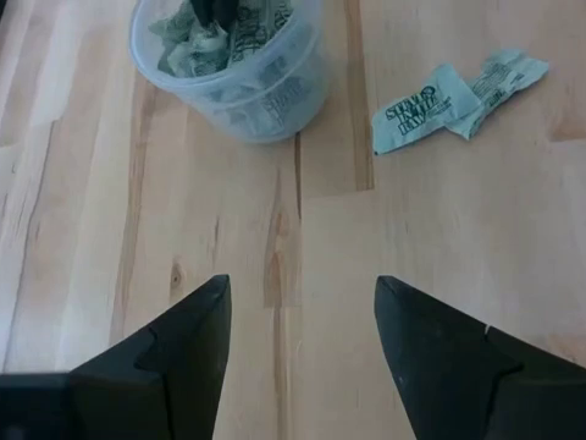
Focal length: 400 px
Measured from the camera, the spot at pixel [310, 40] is 7.7 in away.
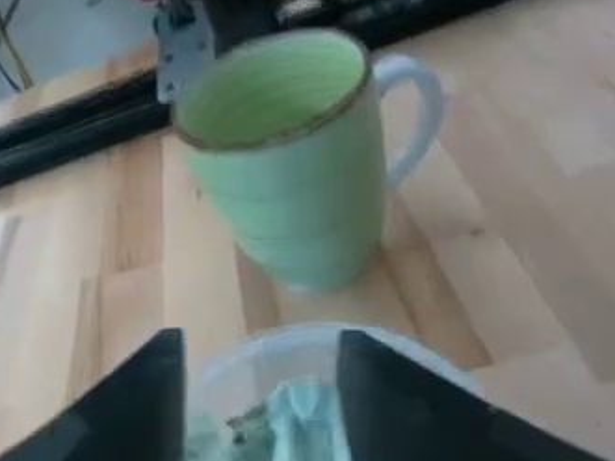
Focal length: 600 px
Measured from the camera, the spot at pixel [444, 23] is 18.4 in away.
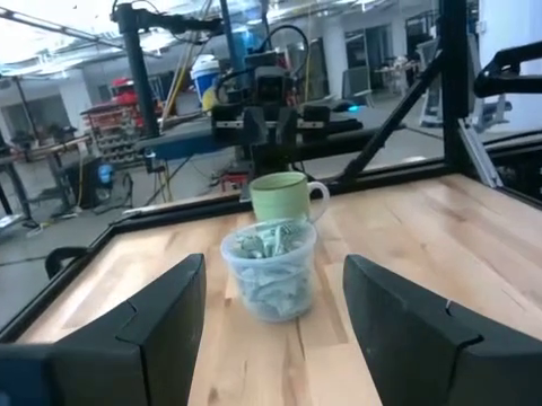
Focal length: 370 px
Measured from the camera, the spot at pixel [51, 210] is 129.9 in away.
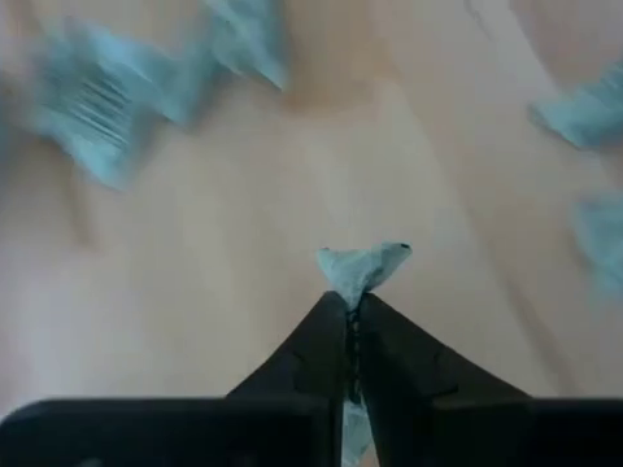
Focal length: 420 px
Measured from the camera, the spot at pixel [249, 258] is 6.0 in away.
